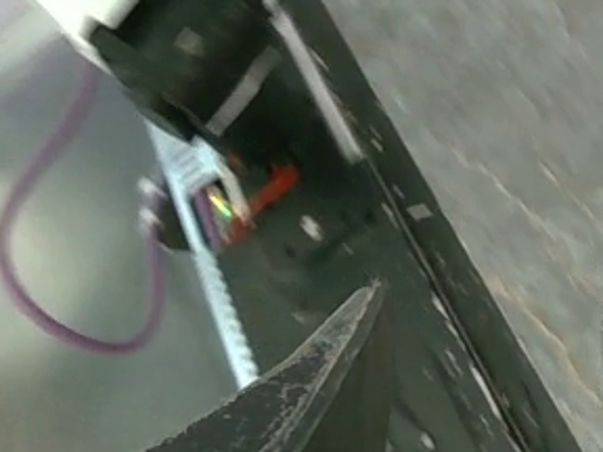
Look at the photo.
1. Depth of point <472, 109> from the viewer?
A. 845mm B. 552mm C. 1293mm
B
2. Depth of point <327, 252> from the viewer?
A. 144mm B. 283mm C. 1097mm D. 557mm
D
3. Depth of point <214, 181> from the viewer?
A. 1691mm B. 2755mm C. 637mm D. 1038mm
C
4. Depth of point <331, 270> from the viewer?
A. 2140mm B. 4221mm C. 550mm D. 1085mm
C
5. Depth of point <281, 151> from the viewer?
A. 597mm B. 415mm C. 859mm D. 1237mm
A
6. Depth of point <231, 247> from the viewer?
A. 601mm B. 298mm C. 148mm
A
